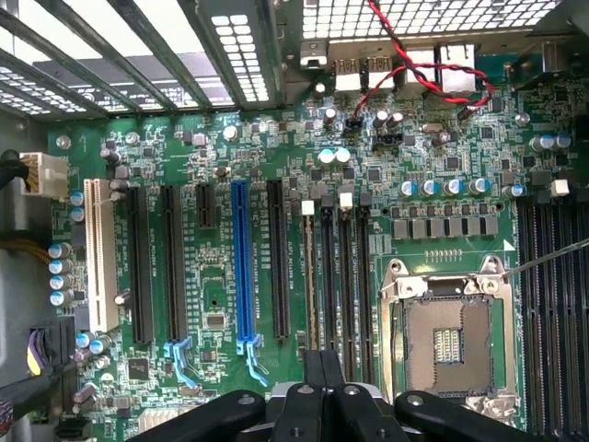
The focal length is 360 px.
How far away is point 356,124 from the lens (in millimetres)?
198

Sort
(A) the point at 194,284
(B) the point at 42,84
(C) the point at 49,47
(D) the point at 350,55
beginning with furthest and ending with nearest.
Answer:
(A) the point at 194,284 > (D) the point at 350,55 > (B) the point at 42,84 > (C) the point at 49,47

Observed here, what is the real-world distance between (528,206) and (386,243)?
0.273 ft

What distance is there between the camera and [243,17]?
0.394 feet

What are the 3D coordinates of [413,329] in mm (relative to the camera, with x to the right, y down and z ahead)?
(70, 61, 212)

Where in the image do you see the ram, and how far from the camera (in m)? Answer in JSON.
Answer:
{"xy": [309, 277], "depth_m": 0.206}

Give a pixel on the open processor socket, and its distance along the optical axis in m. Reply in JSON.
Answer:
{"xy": [450, 341], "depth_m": 0.212}

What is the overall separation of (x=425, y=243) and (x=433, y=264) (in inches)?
0.52

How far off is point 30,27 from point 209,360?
180 mm

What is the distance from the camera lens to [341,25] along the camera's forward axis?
0.17m

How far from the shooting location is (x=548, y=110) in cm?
21.2

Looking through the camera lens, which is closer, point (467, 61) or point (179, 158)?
point (467, 61)

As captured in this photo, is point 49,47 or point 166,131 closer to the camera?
point 49,47

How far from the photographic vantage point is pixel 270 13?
0.12m

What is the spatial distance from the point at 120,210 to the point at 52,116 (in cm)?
6.6

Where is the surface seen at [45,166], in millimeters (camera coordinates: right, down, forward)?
(-137, -32, 197)

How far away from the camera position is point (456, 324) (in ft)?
0.69

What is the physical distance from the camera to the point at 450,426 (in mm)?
81

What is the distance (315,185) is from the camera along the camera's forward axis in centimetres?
21.0
